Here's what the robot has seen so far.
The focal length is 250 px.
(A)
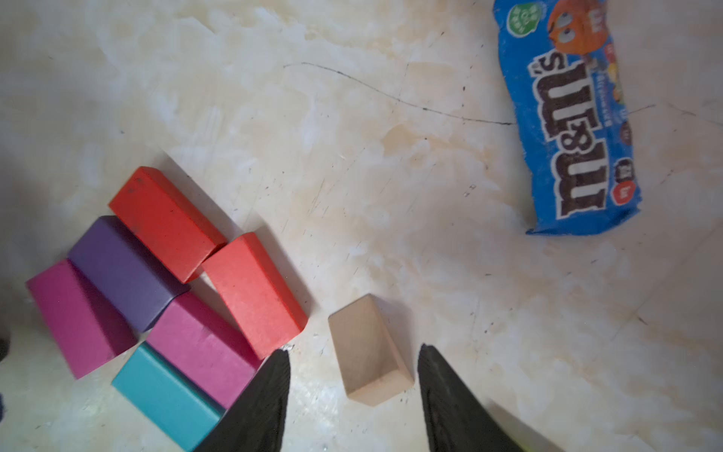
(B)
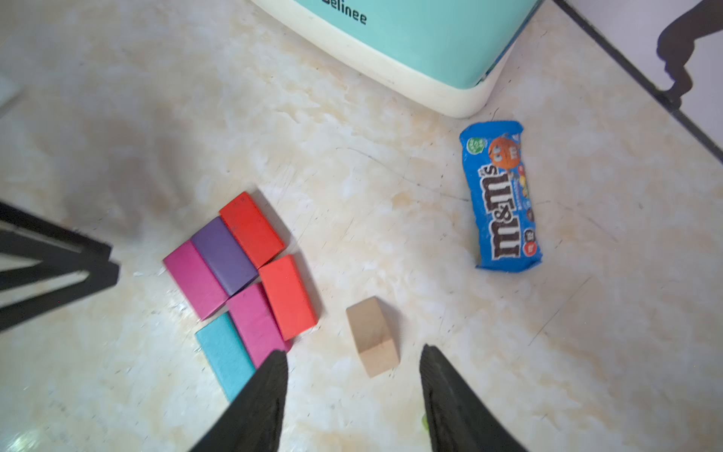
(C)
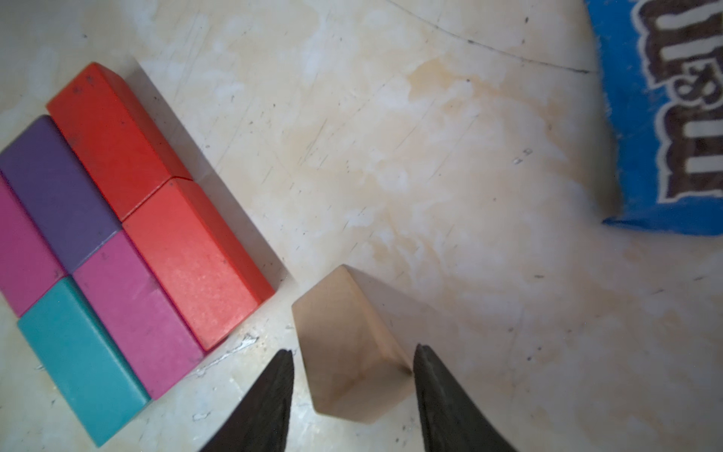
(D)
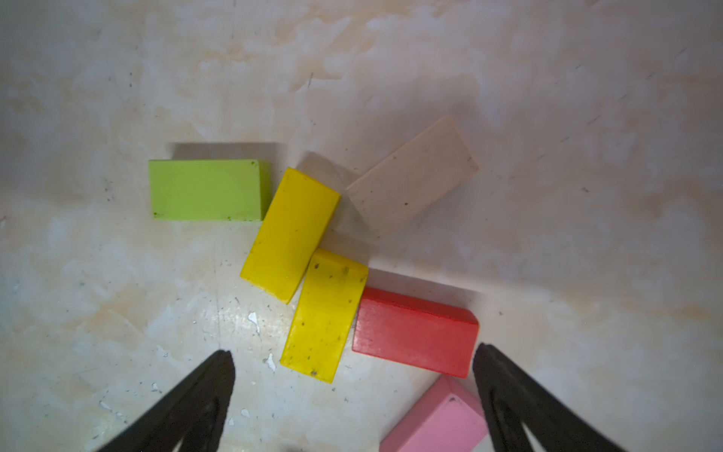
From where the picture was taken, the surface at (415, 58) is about 5.2 in away.
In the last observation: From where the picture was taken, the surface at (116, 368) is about 6.4 in away.
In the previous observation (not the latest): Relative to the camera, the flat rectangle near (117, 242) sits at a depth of 4.1 in.
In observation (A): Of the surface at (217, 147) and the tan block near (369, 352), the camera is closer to the tan block near (369, 352).
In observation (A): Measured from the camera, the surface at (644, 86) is 5.7 in away.
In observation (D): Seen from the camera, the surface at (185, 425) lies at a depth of 2.8 in.
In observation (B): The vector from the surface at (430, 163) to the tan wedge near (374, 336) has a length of 6.3 in.
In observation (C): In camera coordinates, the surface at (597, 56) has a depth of 4.2 in.
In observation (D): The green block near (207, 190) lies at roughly 5.2 in from the camera.
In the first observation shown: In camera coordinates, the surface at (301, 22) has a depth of 5.9 in.
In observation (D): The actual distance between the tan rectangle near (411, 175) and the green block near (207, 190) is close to 4.2 in.
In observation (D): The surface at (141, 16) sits 5.5 in from the camera.
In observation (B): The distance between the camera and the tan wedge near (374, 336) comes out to 8.0 in.
